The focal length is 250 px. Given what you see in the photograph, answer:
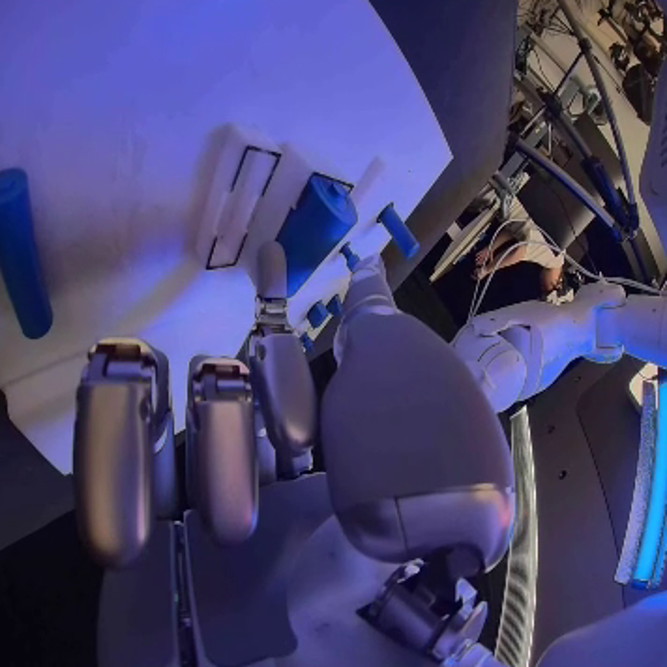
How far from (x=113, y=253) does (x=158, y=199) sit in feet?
0.089

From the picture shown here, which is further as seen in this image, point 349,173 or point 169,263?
point 349,173

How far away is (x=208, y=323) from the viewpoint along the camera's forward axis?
0.169m

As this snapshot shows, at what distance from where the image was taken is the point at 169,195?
82 millimetres

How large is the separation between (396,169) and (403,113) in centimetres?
5.0

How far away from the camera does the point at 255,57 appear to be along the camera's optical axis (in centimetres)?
6.6

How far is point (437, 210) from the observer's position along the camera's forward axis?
398 mm

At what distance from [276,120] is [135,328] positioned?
0.116 metres

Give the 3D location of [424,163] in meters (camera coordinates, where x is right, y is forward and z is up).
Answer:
(0.095, 0.227, 0.137)

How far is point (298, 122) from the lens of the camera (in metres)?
0.102

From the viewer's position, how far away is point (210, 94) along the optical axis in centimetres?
6.6

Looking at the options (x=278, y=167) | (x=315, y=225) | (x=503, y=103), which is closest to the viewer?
(x=278, y=167)

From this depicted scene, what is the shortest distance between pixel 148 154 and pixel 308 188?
0.232 feet

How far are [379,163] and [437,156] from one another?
11.4 centimetres

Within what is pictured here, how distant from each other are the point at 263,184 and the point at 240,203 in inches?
0.47

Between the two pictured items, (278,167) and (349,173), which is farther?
(349,173)

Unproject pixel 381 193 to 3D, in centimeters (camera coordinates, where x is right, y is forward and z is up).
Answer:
(4.3, 20.8, 9.9)

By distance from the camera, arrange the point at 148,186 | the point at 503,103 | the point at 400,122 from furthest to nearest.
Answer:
1. the point at 503,103
2. the point at 400,122
3. the point at 148,186

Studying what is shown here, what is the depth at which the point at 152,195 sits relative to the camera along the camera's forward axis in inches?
2.98

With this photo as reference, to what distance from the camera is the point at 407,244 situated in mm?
216

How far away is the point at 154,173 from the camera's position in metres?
0.070

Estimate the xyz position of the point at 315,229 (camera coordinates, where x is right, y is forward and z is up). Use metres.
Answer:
(-0.009, 0.122, 0.042)

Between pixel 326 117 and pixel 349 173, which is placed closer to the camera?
pixel 326 117
